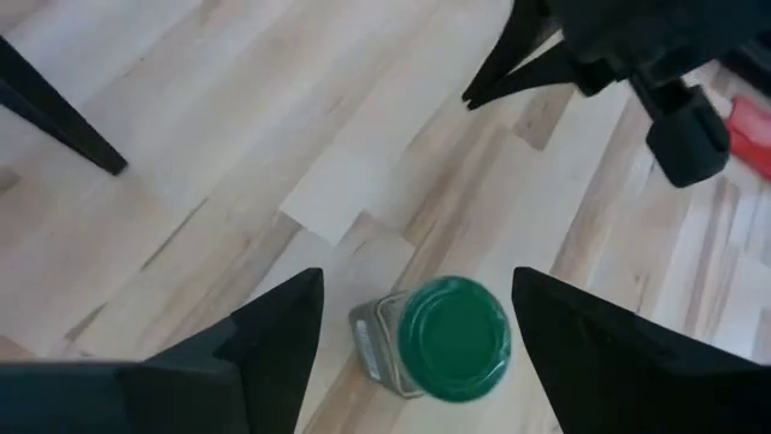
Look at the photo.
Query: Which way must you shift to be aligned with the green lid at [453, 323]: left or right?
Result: right
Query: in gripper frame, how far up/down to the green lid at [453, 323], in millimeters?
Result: down by 26
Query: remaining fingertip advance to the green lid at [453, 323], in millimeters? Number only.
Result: 20
